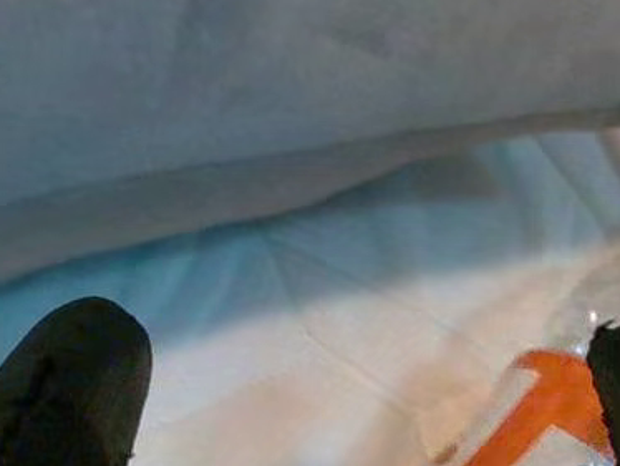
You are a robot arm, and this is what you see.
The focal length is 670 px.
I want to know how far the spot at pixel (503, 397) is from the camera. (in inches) 6.7 in
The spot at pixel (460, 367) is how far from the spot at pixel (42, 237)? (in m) 0.126 m
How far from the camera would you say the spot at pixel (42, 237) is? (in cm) 16.2 cm
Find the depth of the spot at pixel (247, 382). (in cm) 20.6 cm
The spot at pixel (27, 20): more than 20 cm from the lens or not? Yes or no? No
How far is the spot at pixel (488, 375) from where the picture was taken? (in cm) 20.5 cm
